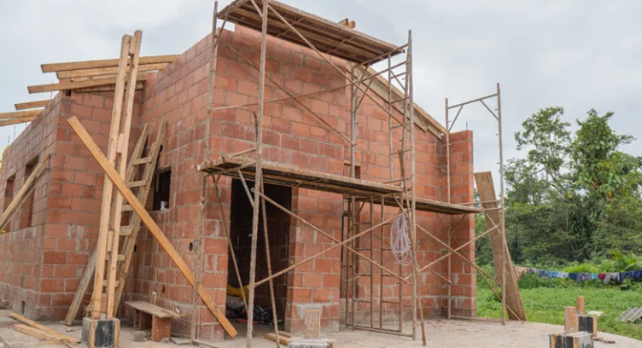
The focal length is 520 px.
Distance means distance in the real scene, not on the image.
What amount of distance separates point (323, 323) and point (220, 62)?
14.0 feet

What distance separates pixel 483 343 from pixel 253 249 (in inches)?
158

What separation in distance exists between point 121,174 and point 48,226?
2.80 metres

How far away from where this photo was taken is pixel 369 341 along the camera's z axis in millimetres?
7617

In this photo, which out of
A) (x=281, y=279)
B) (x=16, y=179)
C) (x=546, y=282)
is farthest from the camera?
(x=546, y=282)

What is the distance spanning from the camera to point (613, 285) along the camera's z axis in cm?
1767

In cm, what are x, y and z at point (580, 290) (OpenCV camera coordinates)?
(844, 380, 1698)

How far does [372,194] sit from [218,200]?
2.48 metres

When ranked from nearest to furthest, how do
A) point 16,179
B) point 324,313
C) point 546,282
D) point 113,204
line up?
1. point 113,204
2. point 324,313
3. point 16,179
4. point 546,282

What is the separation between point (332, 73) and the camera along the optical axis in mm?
8977

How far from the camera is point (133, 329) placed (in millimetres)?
7883

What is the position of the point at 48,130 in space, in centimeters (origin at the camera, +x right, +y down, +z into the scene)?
(-499, -80, 954)

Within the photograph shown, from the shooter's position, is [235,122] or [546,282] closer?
[235,122]

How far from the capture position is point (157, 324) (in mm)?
6977

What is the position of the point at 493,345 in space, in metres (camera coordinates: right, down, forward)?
(2.52, 2.52, 7.63)

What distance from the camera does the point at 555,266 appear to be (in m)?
23.3

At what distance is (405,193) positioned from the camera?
8.01 m

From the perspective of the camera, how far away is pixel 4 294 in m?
11.1

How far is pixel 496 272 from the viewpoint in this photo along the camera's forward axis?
11.1 metres

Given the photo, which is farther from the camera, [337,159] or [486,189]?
[486,189]

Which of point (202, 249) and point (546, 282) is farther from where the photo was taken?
point (546, 282)

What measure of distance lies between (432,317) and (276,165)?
6.12 meters

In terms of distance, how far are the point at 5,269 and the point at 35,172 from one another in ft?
12.6
